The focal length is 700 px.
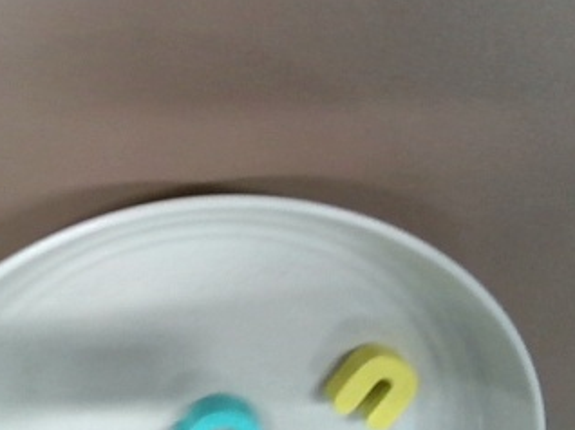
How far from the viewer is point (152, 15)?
17.3cm

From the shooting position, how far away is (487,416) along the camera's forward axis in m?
0.227

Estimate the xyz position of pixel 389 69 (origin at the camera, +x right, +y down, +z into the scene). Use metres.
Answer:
(0.027, -0.039, 0.191)

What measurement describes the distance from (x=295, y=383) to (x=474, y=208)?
0.249 feet

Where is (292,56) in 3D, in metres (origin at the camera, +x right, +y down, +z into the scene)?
(0.001, -0.041, 0.184)

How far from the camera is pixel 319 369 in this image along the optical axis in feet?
0.719

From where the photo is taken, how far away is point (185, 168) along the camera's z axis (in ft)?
0.621

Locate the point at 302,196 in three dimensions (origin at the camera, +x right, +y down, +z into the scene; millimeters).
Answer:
(4, -5, 200)

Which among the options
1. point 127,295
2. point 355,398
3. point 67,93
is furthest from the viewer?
point 355,398

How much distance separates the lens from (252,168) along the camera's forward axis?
193 millimetres

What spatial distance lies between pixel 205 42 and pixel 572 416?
0.179 metres

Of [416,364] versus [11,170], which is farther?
[416,364]

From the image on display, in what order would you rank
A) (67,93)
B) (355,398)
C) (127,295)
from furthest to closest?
(355,398), (127,295), (67,93)

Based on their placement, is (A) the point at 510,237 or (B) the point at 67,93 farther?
(A) the point at 510,237

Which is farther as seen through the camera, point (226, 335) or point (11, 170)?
point (226, 335)

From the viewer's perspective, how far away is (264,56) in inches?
7.19

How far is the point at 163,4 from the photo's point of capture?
0.172m

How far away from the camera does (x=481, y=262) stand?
0.723ft

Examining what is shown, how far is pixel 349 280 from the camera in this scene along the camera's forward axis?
0.676 ft

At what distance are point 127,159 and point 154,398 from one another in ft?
0.249

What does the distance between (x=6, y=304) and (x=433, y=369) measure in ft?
0.426

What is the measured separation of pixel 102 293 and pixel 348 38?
97mm
